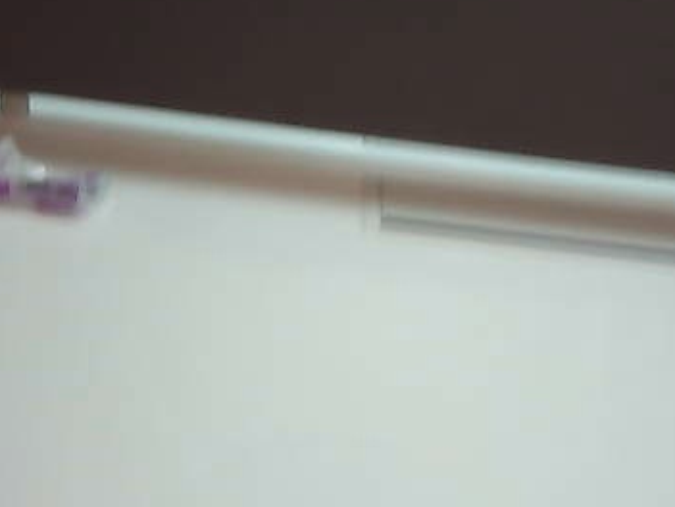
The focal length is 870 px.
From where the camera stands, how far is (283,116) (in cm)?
74.6

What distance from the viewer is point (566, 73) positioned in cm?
71.4

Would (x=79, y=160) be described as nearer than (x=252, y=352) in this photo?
No

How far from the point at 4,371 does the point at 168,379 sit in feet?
0.255

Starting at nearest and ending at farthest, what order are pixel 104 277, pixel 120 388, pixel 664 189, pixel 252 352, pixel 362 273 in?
pixel 120 388
pixel 252 352
pixel 104 277
pixel 362 273
pixel 664 189

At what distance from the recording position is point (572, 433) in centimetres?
43.3

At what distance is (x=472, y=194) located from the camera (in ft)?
2.356

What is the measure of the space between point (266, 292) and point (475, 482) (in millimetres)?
195

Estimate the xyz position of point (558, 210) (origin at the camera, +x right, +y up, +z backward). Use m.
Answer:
(0.181, 0.035, -0.707)

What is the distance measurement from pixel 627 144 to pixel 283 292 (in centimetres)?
37.0

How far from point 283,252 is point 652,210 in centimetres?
33.7

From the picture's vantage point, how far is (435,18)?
2.283ft

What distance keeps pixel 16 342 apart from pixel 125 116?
382 mm

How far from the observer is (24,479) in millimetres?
368

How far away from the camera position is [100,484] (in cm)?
36.8

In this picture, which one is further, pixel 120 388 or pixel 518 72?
pixel 518 72

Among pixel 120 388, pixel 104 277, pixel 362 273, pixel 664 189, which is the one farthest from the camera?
pixel 664 189

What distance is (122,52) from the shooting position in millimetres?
724

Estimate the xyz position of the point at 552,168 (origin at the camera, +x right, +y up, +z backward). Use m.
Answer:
(0.196, 0.078, -0.791)

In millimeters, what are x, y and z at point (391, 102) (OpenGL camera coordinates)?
(45, 126, -734)

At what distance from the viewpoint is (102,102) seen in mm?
747

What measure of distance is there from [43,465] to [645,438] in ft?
0.946

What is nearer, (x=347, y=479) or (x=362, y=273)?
(x=347, y=479)
